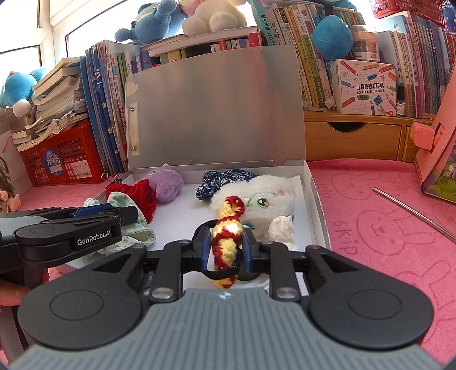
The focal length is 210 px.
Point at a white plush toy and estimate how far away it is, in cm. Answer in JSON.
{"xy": [265, 199], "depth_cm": 20.5}
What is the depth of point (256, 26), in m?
0.276
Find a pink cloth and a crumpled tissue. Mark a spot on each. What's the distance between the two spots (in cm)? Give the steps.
Pink cloth: pixel (385, 228), depth ≈ 18.9 cm
Crumpled tissue: pixel (281, 226), depth ≈ 17.7 cm
Gap across the image ≈ 13.6 cm
Depth gap = 18.9 − 17.7 = 1.2 cm
Distance = √(gap across the image² + depth gap²) = √(13.6² + 1.2²) = 13.7 cm
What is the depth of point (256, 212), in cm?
19.8
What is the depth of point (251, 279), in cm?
16.6
